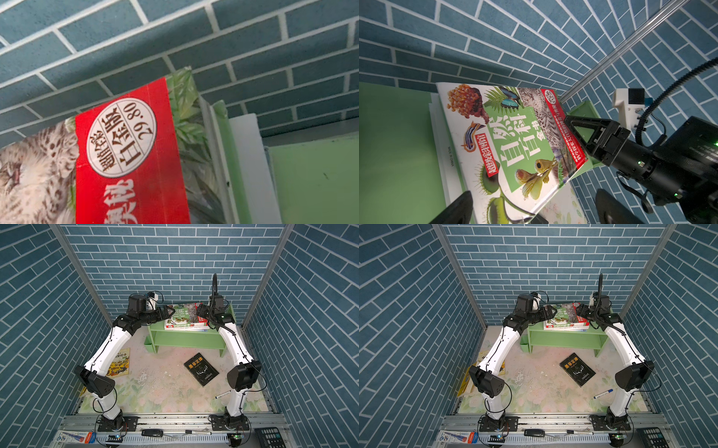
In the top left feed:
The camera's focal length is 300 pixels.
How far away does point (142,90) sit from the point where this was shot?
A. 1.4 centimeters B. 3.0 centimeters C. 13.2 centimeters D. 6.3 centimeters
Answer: C. 13.2 centimeters
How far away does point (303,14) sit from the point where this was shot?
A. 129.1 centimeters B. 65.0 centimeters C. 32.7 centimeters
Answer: C. 32.7 centimeters
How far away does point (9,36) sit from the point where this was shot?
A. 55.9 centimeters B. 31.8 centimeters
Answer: B. 31.8 centimeters
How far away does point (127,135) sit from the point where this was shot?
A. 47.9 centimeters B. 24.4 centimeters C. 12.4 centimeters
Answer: C. 12.4 centimeters
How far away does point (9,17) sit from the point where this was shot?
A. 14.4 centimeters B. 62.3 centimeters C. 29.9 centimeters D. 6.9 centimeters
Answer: C. 29.9 centimeters
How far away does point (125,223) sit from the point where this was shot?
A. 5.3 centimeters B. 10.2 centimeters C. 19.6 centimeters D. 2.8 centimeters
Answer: B. 10.2 centimeters
